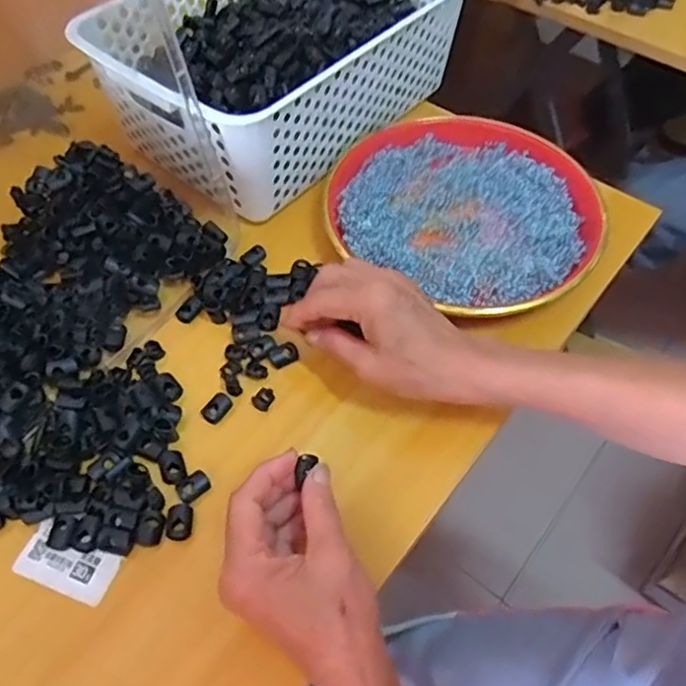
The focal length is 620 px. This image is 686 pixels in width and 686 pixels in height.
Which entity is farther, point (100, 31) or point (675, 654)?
point (100, 31)

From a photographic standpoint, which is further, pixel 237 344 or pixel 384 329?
pixel 237 344

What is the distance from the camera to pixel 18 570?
366 millimetres

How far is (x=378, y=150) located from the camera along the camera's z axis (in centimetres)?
55.2

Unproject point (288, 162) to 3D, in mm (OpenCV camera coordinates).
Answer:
(-43, -142, 490)

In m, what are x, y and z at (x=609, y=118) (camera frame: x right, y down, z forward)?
(0.535, -0.450, 1.254)

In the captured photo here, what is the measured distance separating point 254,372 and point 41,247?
0.651 feet

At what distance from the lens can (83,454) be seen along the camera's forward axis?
1.316 feet

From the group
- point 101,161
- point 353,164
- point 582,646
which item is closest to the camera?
point 582,646

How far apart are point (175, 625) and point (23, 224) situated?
0.327 meters

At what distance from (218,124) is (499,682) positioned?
0.441 metres

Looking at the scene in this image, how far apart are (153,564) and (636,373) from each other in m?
0.306

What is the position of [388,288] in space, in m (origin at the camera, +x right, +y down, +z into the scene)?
(0.027, -0.033, 0.372)

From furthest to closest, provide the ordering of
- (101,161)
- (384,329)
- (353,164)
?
1. (353,164)
2. (101,161)
3. (384,329)

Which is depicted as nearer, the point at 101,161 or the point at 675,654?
the point at 675,654

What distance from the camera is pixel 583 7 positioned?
0.714 meters

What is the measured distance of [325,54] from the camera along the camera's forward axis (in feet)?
1.721

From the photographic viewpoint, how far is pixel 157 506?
0.382 meters

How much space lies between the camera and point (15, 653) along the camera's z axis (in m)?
0.340

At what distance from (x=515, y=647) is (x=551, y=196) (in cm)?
35.5

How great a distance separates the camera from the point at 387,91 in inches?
21.61

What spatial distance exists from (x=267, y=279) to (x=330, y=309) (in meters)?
0.109

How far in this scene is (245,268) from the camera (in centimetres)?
48.7
